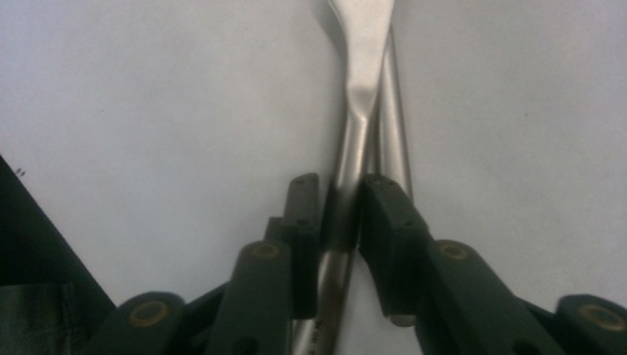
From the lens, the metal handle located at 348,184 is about 87 mm away.
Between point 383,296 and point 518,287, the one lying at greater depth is point 518,287.
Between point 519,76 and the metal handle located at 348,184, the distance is 73 mm.
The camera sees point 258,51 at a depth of 107 mm.
